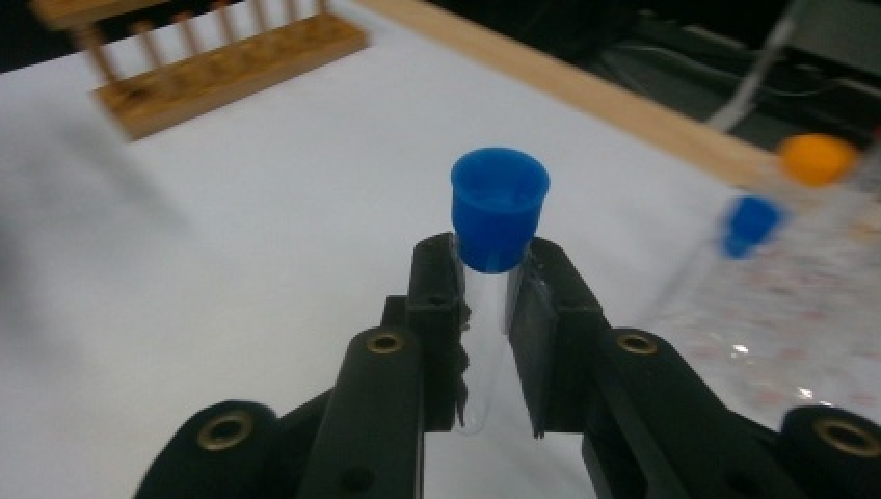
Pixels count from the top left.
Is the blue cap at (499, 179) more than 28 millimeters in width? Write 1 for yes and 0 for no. 0
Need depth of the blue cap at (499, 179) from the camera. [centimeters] ~7 centimeters
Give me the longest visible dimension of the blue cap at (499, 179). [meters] ~0.02 meters
